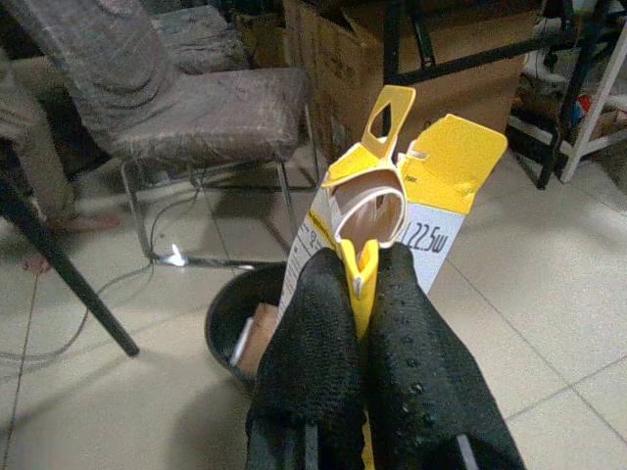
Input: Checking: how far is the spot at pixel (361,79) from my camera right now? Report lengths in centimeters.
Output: approx. 102.2 centimeters
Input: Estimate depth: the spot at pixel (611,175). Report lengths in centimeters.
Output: approx. 130.4 centimeters
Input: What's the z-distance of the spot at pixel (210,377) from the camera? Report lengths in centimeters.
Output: approx. 92.8 centimeters
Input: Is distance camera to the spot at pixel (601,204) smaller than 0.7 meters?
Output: no
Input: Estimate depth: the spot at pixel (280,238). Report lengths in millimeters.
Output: approx. 1248 millimeters
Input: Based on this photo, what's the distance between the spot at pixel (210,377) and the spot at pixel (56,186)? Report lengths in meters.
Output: approx. 0.739 meters
